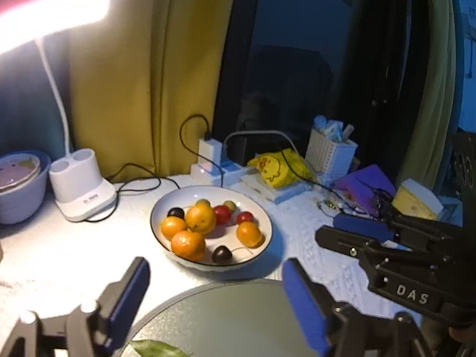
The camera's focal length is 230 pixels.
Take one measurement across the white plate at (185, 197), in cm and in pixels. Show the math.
Real size ~ 17.4 cm
Edge pixels: (149, 218), (271, 239)
Apparent size = sqrt((271 - 149)**2 + (239 - 218)**2) = 124 px
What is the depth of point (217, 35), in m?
0.295
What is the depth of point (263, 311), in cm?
24.2
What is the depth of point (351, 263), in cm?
31.7
